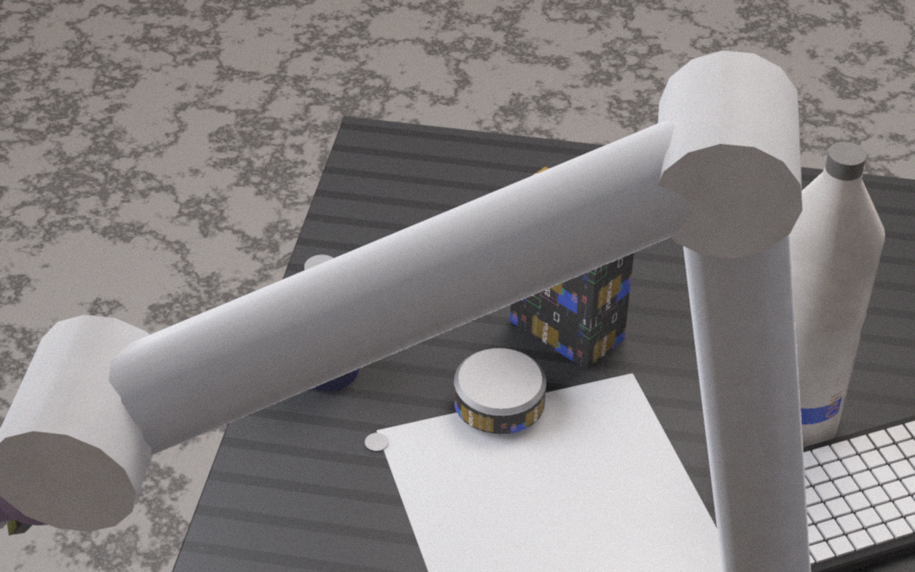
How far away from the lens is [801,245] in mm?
1307

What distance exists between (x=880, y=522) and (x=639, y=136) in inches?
31.17

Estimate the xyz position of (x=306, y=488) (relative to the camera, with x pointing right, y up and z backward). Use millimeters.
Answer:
(-134, -180, -1423)

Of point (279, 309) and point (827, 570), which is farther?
point (827, 570)

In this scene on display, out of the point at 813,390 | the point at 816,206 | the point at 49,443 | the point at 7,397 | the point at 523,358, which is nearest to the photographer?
the point at 49,443

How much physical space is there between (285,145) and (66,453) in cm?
264.4

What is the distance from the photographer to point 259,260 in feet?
9.843

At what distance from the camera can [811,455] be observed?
1433mm

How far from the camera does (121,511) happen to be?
2.187 feet

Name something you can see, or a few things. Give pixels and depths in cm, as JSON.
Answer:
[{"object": "bottle", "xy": [832, 284], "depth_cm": 131.6}]

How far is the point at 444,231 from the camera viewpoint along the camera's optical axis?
2.220ft

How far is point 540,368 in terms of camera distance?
1487 mm

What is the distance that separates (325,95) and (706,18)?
89.1 cm

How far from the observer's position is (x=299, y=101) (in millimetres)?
3371

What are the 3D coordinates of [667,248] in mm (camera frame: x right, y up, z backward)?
(218, 39, -1664)

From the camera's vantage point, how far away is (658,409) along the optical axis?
149.7 cm

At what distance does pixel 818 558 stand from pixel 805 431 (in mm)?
132
